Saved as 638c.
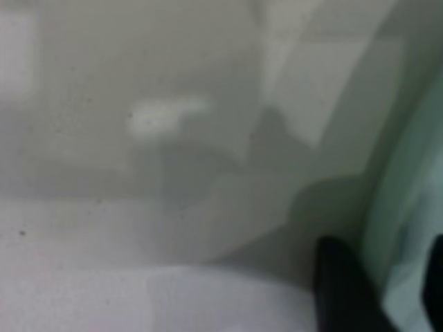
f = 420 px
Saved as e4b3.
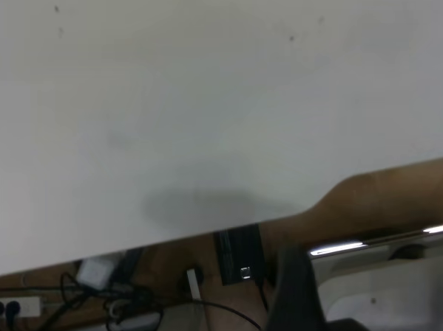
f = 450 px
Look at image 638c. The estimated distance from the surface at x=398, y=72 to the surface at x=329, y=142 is one inch.
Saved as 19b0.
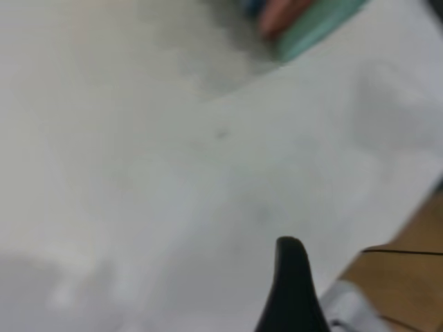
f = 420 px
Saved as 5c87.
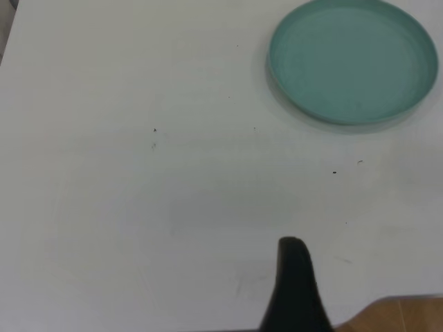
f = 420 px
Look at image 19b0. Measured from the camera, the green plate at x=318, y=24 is nineteen inches away.
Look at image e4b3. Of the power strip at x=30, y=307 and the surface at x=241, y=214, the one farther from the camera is the power strip at x=30, y=307.
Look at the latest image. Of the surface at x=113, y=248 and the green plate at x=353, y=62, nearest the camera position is the surface at x=113, y=248.
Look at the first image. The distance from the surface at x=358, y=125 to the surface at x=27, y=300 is four inches.
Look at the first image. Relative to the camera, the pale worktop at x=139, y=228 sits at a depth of four inches.
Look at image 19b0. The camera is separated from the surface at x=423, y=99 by twenty-eight inches.
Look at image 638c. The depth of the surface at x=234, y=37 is four inches.
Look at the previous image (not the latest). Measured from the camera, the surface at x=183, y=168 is twenty inches away.
